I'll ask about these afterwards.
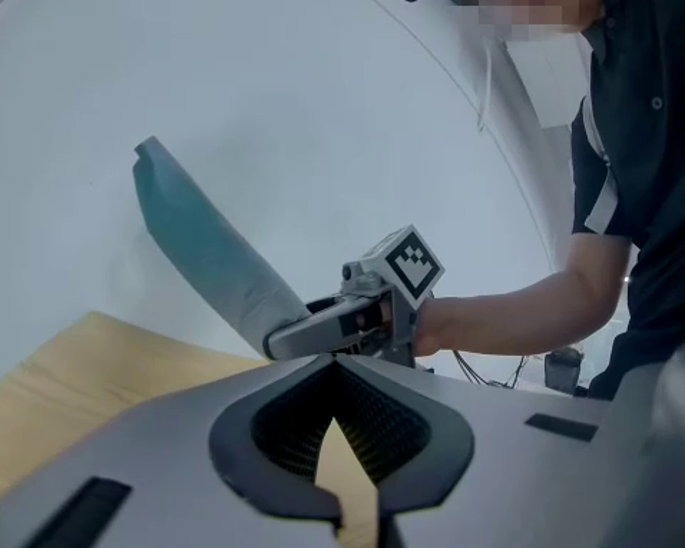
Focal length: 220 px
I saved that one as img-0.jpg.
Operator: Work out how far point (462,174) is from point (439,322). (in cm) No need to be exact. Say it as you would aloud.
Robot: ninety-five centimetres
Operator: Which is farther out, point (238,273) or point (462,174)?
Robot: point (462,174)
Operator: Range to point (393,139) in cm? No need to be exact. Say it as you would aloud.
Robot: sixty-five centimetres
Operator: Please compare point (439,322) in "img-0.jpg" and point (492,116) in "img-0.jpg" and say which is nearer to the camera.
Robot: point (439,322) in "img-0.jpg"
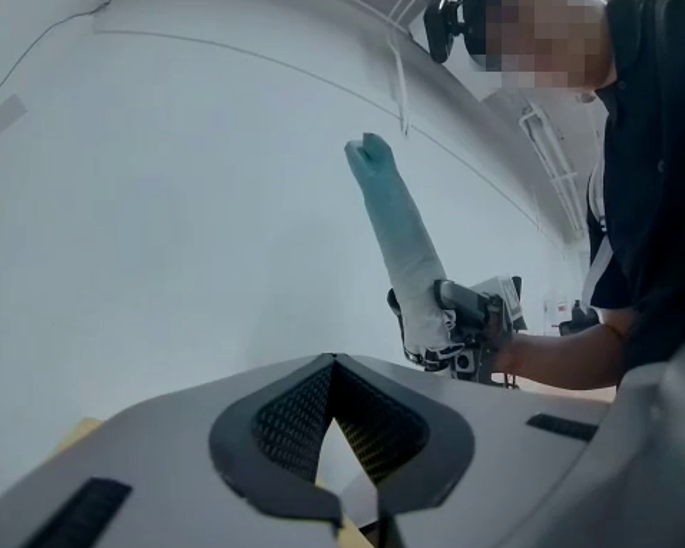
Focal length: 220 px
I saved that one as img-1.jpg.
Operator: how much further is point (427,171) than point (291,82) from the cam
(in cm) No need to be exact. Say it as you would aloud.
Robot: thirty-six centimetres
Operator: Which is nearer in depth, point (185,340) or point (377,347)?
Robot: point (185,340)
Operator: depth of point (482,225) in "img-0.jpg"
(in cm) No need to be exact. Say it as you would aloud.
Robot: one hundred four centimetres
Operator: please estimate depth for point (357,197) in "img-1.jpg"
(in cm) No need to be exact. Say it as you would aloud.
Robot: eighty centimetres
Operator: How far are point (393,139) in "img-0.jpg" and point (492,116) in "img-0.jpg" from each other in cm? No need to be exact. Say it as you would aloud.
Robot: one hundred eleven centimetres
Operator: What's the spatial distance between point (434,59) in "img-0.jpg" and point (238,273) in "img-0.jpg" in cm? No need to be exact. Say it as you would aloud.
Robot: one hundred thirty-two centimetres
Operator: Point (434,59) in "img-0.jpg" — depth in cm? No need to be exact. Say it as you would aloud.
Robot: seventy-three centimetres
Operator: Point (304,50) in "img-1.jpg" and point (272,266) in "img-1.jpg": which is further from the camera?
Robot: point (304,50) in "img-1.jpg"
